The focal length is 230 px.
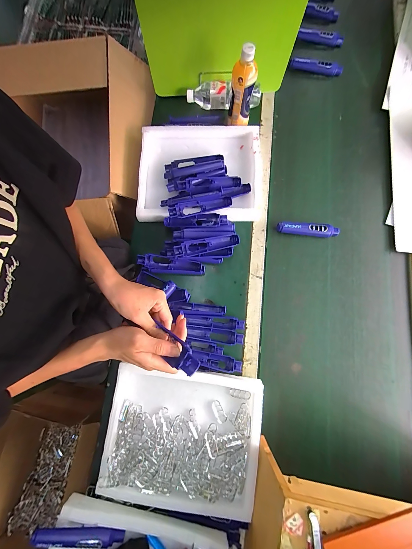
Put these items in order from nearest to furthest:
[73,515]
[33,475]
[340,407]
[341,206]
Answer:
[73,515]
[340,407]
[341,206]
[33,475]

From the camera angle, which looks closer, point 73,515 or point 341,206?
point 73,515

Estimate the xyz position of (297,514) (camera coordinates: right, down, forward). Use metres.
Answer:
(0.146, 0.385, 0.366)

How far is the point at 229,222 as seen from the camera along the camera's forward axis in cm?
64.4

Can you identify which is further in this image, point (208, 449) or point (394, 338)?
point (394, 338)

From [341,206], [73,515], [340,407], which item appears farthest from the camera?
[341,206]

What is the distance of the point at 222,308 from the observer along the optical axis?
61.9cm

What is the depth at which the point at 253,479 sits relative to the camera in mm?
518

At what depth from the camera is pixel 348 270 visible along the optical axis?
2.124ft

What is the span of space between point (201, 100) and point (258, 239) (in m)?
0.518

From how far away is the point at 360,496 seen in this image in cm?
41.1

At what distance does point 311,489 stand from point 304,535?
6.1cm

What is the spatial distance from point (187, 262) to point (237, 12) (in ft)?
1.885

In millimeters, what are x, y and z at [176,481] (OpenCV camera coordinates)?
(-67, 472, 518)

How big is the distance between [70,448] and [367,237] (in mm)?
1350

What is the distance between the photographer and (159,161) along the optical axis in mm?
700

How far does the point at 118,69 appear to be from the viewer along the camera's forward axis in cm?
76.4

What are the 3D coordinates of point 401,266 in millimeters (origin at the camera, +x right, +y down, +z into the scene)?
(559, -24, 653)

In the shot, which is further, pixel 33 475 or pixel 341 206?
pixel 33 475

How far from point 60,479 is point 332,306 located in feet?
4.010

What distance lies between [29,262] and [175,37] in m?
0.713

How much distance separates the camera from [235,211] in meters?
0.642

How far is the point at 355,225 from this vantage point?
665 mm
